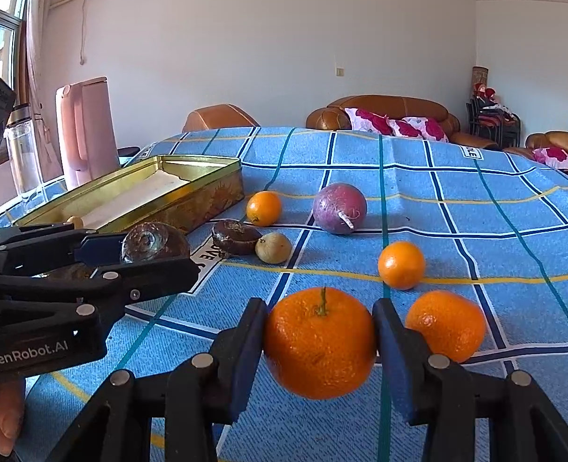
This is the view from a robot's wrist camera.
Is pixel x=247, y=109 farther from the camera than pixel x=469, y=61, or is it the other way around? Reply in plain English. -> Pixel x=469, y=61, I'd say.
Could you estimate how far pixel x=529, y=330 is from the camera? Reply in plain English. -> Approximately 0.13 m.
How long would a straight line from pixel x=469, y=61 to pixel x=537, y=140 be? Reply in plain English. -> approx 1.66 m
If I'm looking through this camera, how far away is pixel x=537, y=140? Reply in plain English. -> Approximately 2.34 m.
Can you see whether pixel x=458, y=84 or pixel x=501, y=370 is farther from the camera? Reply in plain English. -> The more distant is pixel x=458, y=84.
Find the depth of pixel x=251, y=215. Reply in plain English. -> Approximately 0.29 m.
